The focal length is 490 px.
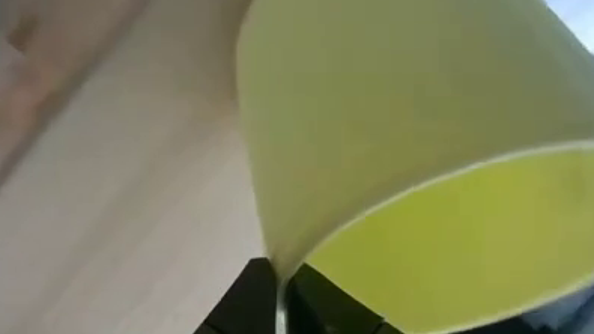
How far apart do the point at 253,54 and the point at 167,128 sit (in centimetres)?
5.2

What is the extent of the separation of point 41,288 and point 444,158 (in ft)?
0.47

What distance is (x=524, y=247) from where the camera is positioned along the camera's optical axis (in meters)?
0.14

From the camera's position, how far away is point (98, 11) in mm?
266

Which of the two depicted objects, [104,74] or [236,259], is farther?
[236,259]

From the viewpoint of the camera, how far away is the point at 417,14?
0.332ft

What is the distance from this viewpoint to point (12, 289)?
6.01 inches

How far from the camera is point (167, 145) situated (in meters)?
0.16

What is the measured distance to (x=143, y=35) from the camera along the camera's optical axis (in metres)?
0.14

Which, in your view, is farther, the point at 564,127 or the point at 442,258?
the point at 442,258

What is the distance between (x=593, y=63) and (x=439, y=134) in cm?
3.9

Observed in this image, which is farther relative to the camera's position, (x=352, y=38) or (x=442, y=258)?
(x=442, y=258)

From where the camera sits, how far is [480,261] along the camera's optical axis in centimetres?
14.4

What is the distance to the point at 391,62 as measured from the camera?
0.313ft

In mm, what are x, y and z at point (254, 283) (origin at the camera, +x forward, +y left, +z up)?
(89, 8, -22)

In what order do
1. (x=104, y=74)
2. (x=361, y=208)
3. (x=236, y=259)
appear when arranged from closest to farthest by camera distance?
(x=361, y=208)
(x=104, y=74)
(x=236, y=259)

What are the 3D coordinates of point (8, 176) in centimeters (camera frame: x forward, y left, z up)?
(13.9, 8.8, -0.3)

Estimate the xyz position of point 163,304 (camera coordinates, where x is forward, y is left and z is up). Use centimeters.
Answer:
(19.0, 5.4, -5.6)

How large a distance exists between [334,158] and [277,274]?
0.083 ft

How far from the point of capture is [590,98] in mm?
90

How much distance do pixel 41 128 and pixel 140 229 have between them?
0.161 ft

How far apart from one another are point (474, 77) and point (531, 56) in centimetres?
1.3

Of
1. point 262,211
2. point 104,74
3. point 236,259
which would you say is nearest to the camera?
point 262,211
